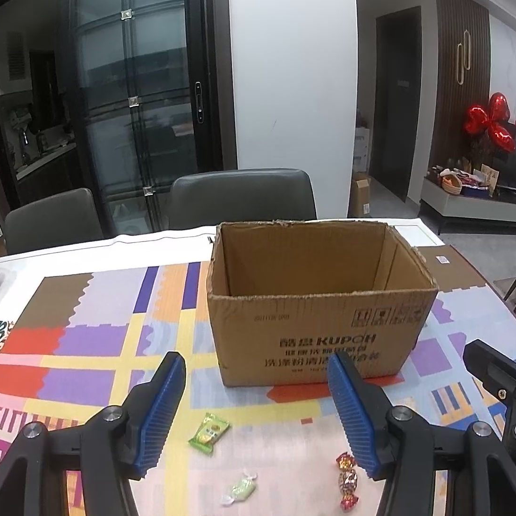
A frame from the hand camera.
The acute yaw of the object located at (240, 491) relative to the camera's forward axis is 40 deg.
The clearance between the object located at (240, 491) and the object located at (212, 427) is 45mm.
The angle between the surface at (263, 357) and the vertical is 1 deg.
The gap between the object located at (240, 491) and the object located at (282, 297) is 111mm.
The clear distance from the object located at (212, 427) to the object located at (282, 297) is 41mm.
